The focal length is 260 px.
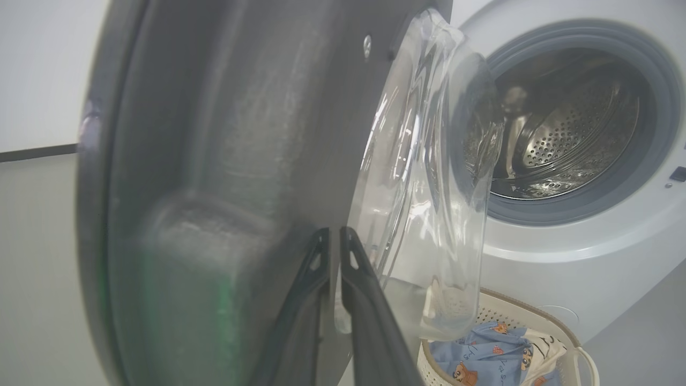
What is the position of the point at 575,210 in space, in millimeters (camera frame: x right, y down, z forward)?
(431, 7, 477)

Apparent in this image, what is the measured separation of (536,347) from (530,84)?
0.45m

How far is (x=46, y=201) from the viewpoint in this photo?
930 millimetres

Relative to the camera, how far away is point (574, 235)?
1.624 ft

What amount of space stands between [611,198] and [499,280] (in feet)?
0.85

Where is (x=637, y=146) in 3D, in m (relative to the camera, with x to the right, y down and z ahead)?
(0.458, -0.095, 0.387)

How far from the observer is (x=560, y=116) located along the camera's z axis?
424 mm

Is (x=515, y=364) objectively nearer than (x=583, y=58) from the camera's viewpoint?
No

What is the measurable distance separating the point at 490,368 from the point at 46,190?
157.5 centimetres

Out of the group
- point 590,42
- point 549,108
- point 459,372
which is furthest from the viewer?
point 459,372

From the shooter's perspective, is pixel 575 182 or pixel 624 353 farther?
pixel 624 353

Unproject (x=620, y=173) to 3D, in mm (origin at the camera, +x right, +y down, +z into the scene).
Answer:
(465, -55, 421)

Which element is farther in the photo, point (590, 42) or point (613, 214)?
point (613, 214)

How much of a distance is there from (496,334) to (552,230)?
235 millimetres

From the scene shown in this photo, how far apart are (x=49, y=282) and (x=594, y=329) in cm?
135.0

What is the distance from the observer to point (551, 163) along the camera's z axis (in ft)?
1.54

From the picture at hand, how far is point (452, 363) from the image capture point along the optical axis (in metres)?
0.52

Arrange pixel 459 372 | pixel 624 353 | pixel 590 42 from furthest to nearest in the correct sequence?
pixel 624 353
pixel 459 372
pixel 590 42

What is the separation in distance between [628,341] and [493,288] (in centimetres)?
45.3

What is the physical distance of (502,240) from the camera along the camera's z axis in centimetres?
55.5

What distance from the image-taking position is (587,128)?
41.8 centimetres

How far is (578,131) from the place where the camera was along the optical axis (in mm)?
426

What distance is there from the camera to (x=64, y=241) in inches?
30.71
